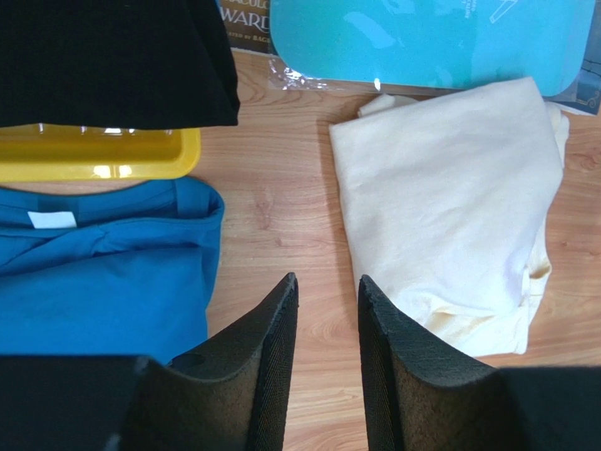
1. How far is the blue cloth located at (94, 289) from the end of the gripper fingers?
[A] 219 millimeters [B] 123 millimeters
A
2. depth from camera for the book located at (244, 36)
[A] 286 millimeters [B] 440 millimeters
A
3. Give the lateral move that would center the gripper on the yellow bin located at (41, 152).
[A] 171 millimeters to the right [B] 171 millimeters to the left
B
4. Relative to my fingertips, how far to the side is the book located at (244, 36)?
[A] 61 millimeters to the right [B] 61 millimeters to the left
B
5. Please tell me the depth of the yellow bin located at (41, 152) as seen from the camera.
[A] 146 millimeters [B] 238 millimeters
B
